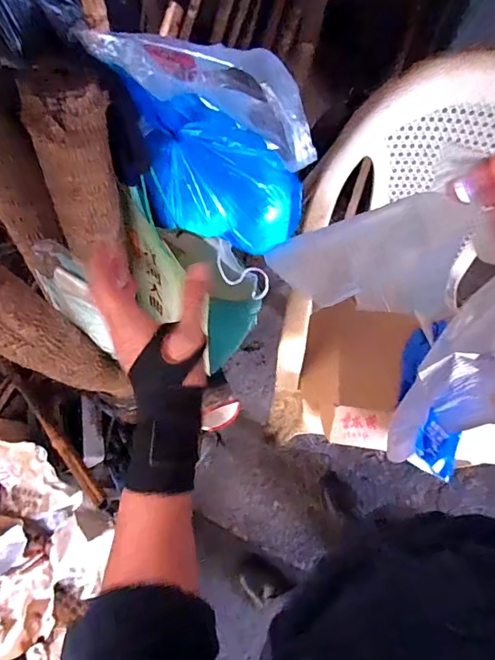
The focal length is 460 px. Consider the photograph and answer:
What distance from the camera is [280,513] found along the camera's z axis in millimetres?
1172

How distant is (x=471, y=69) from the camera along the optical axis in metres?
0.713

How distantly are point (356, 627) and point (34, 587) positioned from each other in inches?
35.13

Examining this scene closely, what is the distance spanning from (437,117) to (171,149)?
1.636 feet

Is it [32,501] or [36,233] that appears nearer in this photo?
[36,233]

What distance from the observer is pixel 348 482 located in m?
1.223

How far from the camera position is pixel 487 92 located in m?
0.726

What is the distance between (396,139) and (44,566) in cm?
108.5

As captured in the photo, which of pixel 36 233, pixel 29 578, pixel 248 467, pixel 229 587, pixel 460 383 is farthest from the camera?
pixel 248 467

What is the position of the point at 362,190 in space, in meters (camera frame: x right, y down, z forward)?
(0.210, -0.256, 0.838)

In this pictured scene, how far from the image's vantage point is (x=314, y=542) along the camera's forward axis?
1.137m

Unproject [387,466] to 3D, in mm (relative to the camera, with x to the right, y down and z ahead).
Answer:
(373, 362, 1216)

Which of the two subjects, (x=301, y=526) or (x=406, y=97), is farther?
(x=301, y=526)

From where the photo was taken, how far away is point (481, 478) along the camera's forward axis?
1.157 m

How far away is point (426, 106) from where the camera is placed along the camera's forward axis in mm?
754

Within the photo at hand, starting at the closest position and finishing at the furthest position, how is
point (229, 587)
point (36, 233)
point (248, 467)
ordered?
point (36, 233)
point (229, 587)
point (248, 467)

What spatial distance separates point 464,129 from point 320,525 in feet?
3.072

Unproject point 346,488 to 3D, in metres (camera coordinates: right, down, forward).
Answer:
(0.264, 0.421, 1.220)

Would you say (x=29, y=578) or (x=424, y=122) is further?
(x=29, y=578)

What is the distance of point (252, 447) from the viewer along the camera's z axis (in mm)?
1227

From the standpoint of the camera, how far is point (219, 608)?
106.2 cm

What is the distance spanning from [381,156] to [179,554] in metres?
0.729

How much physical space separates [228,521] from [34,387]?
1.890 ft
